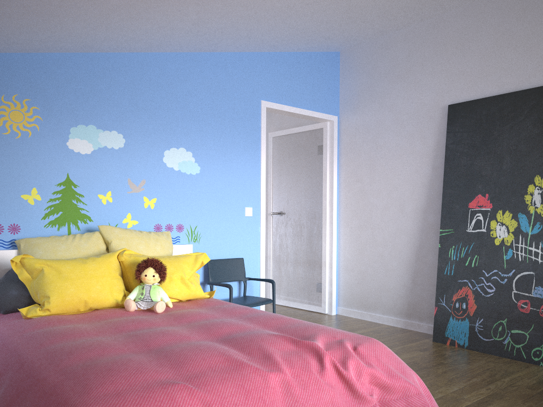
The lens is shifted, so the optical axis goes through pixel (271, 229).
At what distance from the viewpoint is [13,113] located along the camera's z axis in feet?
10.1

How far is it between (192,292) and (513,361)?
2.35 m

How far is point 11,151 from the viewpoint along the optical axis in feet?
10.1

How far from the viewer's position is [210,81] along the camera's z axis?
402 cm

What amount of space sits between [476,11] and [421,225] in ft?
6.03

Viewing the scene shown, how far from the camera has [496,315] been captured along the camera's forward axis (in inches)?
140

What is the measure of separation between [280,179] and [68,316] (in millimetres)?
3389

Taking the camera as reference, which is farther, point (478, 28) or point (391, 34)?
point (391, 34)

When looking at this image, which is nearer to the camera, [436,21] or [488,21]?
[488,21]

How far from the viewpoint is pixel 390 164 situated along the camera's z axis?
14.9ft

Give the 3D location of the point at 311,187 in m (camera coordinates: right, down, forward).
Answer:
(0.44, -0.46, 5.22)

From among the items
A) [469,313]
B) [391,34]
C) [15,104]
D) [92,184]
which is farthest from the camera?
[391,34]

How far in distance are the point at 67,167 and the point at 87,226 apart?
44cm

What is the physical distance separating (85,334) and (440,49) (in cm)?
368

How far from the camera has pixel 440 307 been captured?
3919 millimetres

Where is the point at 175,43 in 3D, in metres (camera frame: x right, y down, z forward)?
(-0.72, -1.40, 3.53)

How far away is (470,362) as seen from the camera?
3.36 metres

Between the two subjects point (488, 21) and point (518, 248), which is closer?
point (518, 248)

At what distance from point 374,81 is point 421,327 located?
2430mm

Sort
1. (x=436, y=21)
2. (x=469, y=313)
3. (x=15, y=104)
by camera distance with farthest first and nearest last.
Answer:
(x=436, y=21) > (x=469, y=313) > (x=15, y=104)

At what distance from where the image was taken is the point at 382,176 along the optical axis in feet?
15.1

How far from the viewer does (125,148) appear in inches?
140

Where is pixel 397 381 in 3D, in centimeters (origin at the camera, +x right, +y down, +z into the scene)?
(55, 67, 206)
